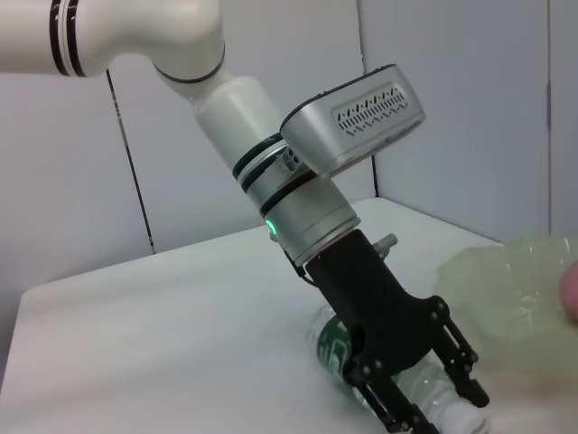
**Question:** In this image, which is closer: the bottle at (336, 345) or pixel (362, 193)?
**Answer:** the bottle at (336, 345)

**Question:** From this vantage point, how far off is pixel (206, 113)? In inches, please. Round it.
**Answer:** 16 in

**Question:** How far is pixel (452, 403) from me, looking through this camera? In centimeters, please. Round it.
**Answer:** 37 cm

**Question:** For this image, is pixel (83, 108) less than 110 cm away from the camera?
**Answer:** yes

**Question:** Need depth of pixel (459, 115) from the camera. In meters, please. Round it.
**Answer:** 0.72 m

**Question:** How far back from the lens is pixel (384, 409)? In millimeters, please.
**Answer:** 339 mm

